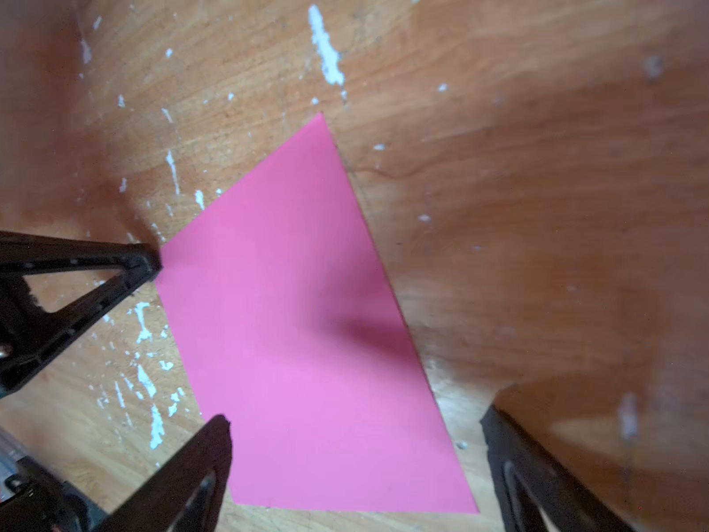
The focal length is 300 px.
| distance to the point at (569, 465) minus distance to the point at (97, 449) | -7.4 inches |
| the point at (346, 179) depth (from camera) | 4.3 inches |
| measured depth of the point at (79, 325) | 6.2 inches |
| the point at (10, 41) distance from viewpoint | 9.0 inches |
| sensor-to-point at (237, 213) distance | 5.5 inches |
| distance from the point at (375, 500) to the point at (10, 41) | 15.2 inches |
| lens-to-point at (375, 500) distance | 5.0 inches |
